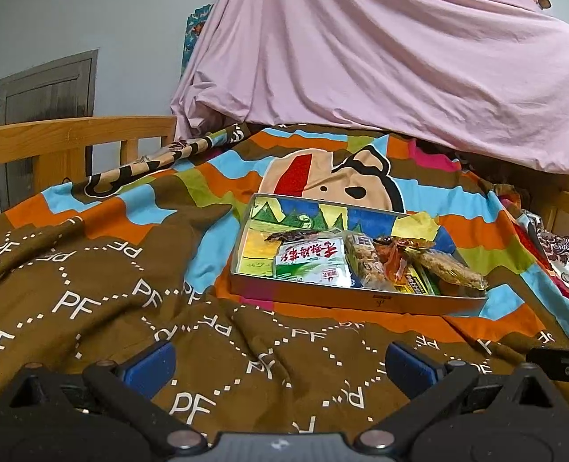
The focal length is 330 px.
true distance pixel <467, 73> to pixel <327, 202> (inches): 21.6
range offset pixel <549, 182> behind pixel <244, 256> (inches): 9.8
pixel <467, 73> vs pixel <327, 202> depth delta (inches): 3.9
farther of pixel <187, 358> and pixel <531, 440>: pixel <187, 358>
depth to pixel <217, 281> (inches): 14.7
